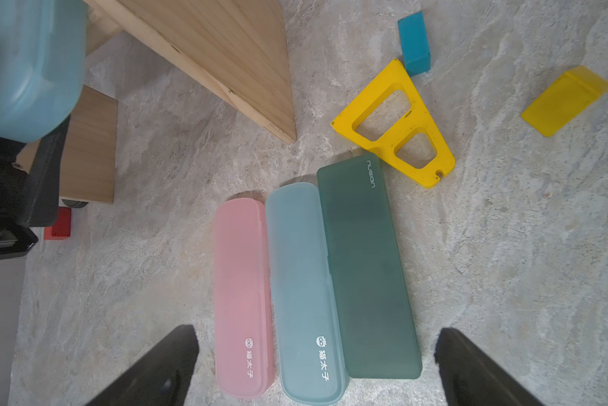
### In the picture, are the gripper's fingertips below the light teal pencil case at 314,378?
No.

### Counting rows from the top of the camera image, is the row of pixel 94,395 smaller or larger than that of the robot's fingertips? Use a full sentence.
The row number is larger for pixel 94,395.

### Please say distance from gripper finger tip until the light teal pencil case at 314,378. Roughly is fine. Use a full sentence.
From the end effector fingertips to the light teal pencil case at 314,378 it is 23 cm.

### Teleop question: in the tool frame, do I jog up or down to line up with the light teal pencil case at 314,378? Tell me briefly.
The gripper should go down.

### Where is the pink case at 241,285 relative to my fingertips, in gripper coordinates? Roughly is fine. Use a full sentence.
It's 10 cm left, 16 cm down and 18 cm forward in the gripper's frame.

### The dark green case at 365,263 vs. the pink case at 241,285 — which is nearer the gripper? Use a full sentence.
Comparing the dark green case at 365,263 with the pink case at 241,285, the fingertips are nearer to the dark green case.

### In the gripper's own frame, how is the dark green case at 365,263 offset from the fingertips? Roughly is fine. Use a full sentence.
It's 5 cm right, 9 cm down and 14 cm forward in the gripper's frame.

